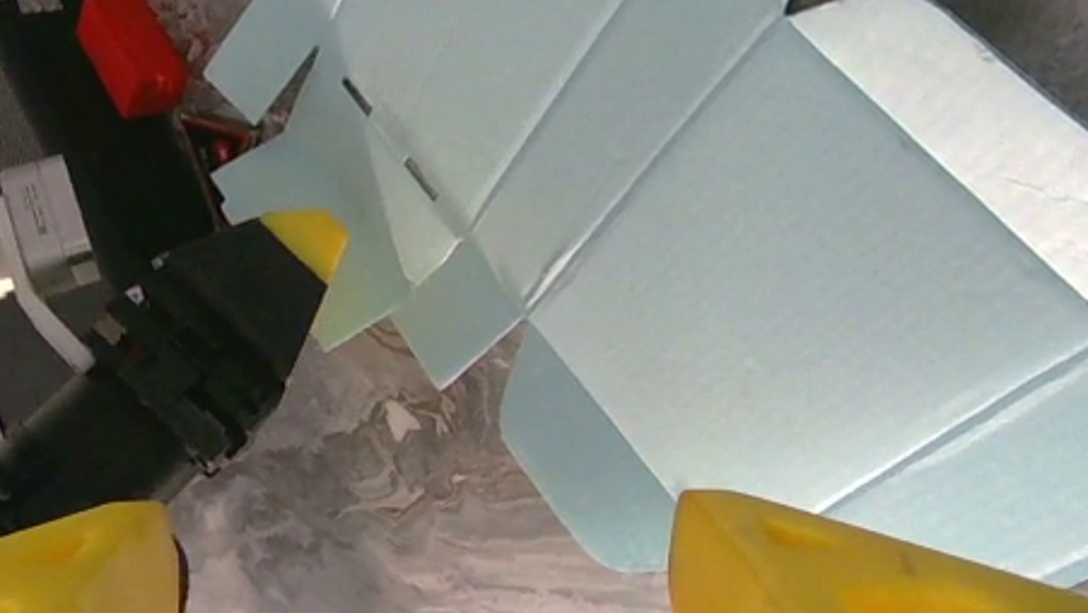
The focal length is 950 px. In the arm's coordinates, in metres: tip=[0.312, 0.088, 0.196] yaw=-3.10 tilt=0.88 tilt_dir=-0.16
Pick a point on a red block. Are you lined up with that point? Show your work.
Red block: at (138, 63)
Where the gripper would land if lowered straight down: (1038, 187)
Offset right in the image: about -0.378 m
Offset up in the image: about -0.009 m, after correcting for the viewing angle (in raw pixels, the point is above the landing spot)
Image right, in the arm's axes = (cos(yaw), sin(yaw)) = (cos(-3.10), sin(-3.10)) = (-0.999, -0.042)
Image up, in the arm's axes = (-sin(yaw), cos(yaw)) = (0.042, -0.999)
Move = offset right * image right + offset up * image up = -0.378 * (-0.999, -0.042) + (-0.009) * (0.042, -0.999) = (0.377, 0.025) m
Goal = tip + move = (0.312, 0.088) + (0.377, 0.025) = (0.689, 0.113) m
Distance to move = sqrt(0.377^2 + 0.025^2) = 0.378 m
Lined up (within 0.02 m)? 0.378 >= 0.02, so no
